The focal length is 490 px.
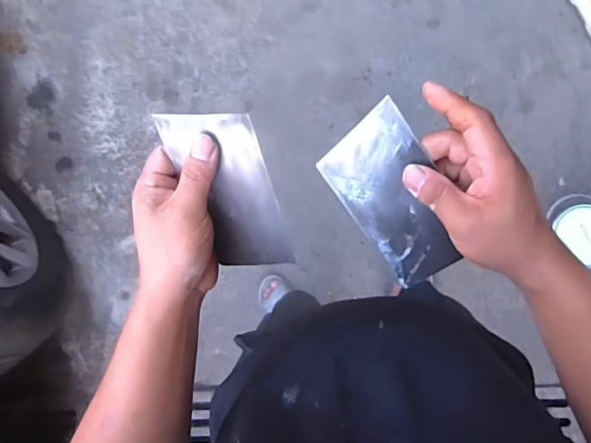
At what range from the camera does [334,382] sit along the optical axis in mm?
334

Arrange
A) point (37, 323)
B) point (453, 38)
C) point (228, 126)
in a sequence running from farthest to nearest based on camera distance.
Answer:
point (453, 38)
point (37, 323)
point (228, 126)

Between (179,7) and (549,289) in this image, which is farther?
(179,7)

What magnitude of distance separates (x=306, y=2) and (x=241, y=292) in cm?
89.8

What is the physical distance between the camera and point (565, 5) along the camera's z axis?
142.1cm

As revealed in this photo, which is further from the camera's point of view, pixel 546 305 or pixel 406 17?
pixel 406 17

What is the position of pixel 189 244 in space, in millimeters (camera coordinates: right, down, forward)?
(-75, 16, 341)

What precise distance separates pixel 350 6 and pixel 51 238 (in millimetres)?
1127

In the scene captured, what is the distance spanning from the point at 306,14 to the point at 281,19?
0.257 feet

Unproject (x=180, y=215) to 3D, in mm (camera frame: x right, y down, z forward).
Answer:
(-80, -4, 338)

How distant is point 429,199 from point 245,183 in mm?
135

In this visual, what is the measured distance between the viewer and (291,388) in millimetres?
346

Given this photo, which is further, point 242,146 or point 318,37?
point 318,37

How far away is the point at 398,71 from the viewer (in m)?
1.440

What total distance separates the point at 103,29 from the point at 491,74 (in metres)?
1.177

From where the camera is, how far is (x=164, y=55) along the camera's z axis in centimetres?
150.3

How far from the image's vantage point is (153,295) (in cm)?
35.2

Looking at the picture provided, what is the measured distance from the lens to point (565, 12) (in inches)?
55.82

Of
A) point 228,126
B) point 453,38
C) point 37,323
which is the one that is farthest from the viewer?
point 453,38

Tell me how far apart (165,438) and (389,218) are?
0.242 m

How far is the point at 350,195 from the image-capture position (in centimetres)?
37.7

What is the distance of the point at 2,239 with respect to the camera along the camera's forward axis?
127.1 centimetres

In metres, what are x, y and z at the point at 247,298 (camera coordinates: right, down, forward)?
(-0.145, 0.230, 1.456)
